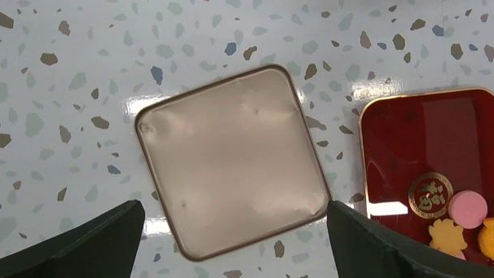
Input: Would the red tray located at x=434, y=143 be close enough for the gripper if its fingertips can move just 200 millimetres? Return a boolean.
Output: False
Input: Which way across the photo must the lid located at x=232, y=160 be dragged so that it reaches the red tray located at x=434, y=143? Answer right or left.
Output: Right
Input: Which is it in the photo: is the lid up or down from the pink cookie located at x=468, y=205?
Output: Up
Input: Is the end effector offset to the right relative to the pink cookie? Return a boolean.
Output: False
Input: Which direction in the image should the gold emblem move to be in line with the gripper? Say right or left.
Output: Left
Input: To get to the gold emblem, does the red tray located at x=434, y=143 need to travel up or down in the frame?
Output: Down
